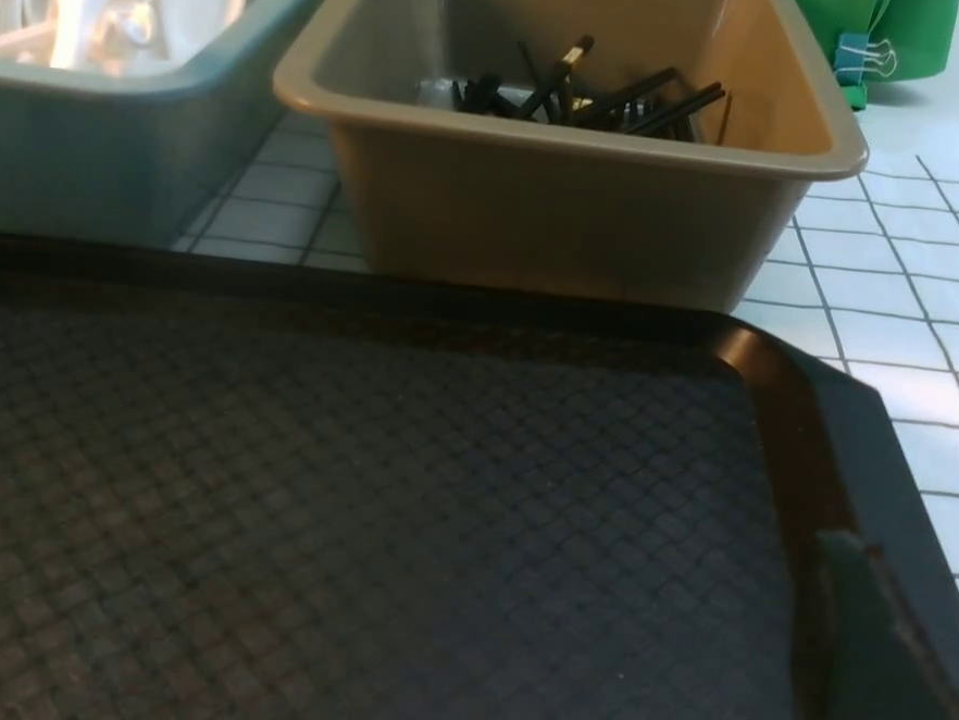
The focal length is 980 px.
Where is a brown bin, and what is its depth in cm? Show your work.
Location: (507, 205)
Edges: (275, 86), (865, 146)
Size in pixels = √((865 − 275)² + (146 − 86)²) = 593 px
Actual size ≈ 22.9 cm
Depth = focal length × actual size / size in pixels = 980 × 22.9 / 593 = 37.8 cm
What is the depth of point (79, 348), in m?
0.36
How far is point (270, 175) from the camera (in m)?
0.50
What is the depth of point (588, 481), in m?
0.33
